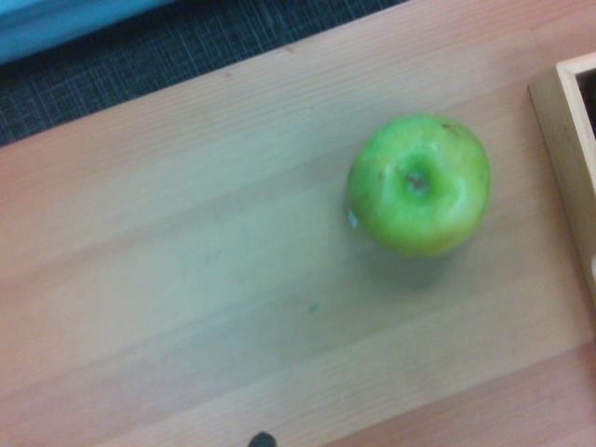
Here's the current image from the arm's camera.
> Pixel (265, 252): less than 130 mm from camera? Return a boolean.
false
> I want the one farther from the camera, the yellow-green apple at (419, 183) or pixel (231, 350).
pixel (231, 350)
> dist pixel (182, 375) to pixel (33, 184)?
124 mm
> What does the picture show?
A green apple sits on a light wooden surface, with part of a wooden box or tray at the right edge and dark and blue material at the top left.
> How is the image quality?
The image is slightly soft and grainy, with a hazy, uneven colour cast.
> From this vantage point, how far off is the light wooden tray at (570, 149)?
272 mm
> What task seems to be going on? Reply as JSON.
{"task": "possibly picking up the apple, perhaps to place it in the wooden box", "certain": false}
